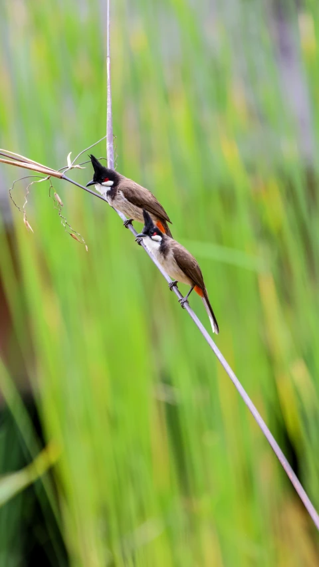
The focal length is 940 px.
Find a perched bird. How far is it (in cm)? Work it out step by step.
Location: (176, 263)
Endpoints: (143, 211), (218, 331)
Size in the image = sqrt((218 - 143)^2 + (331 - 211)^2) = 142 px
True size ≈ 19.0 cm
Distance from the camera = focal length * true size / size in the image = 940 * 19.0 / 142 = 125.8 cm
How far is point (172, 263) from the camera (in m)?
1.286
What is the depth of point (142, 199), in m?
1.212
